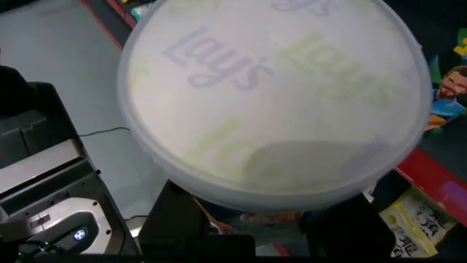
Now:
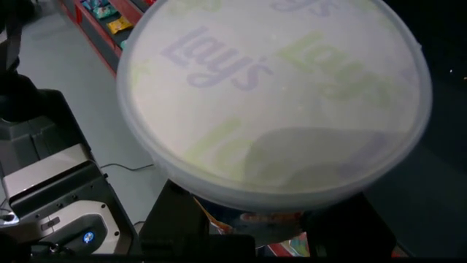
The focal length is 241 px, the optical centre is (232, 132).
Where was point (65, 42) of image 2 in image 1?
[75, 19]
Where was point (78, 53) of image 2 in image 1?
[87, 29]
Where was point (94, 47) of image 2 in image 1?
[103, 24]
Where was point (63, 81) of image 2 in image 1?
[74, 54]
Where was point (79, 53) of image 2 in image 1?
[88, 29]
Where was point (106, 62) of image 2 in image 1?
[114, 37]
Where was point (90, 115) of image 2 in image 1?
[100, 85]
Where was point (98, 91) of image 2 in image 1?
[107, 64]
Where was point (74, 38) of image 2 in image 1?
[84, 15]
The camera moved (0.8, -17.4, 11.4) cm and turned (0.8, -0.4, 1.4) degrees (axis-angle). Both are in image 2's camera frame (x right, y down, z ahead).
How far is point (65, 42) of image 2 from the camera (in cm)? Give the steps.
In image 1: (75, 19)
Lens distortion: small
Without the rotation = (75, 19) rotated by (-0.8, 0.4, -1.4) degrees = (76, 27)
Disparity in y = 27 - 42 = -15 px
Pixels from centre = 27 - 132 = -105 px
Depth = (focal length * move down - pixels from centre * move ahead) / disparity = (241 * (-17.4) - (-105) * 11.4) / (-15) = (-4193.4 - (-1197)) / (-15) = -2996.4 / (-15) = 199.8 cm
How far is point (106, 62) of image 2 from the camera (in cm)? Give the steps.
In image 1: (114, 37)
Lens distortion: small
Without the rotation = (114, 37) rotated by (-0.8, 0.4, -1.4) degrees = (114, 44)
Disparity in y = 44 - 62 = -18 px
Pixels from centre = 44 - 132 = -88 px
Depth = (focal length * move down - pixels from centre * move ahead) / disparity = (241 * (-17.4) - (-88) * 11.4) / (-18) = (-4193.4 - (-1003.2)) / (-18) = -3190.2 / (-18) = 177.2 cm
